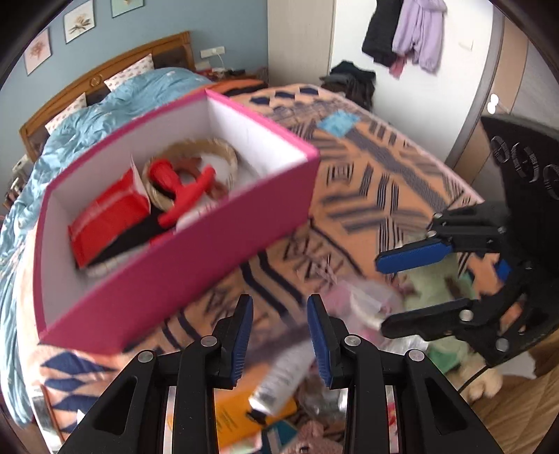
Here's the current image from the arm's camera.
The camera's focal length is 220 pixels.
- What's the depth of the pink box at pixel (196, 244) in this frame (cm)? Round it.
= 14
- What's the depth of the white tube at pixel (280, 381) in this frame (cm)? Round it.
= 13
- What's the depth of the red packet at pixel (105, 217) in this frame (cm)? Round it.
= 22
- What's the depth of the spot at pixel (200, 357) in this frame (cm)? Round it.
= 7
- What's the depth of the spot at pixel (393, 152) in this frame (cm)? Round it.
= 35
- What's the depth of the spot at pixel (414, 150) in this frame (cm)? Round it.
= 36
